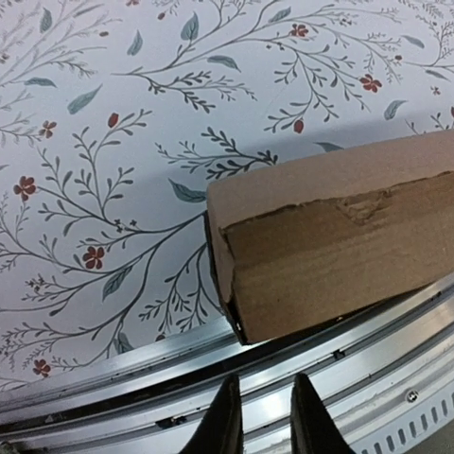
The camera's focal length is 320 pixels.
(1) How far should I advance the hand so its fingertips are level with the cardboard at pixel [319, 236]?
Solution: About 0.042 metres
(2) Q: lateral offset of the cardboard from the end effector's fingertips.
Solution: 0.019 metres right
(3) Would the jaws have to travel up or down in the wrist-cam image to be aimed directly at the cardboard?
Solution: Up
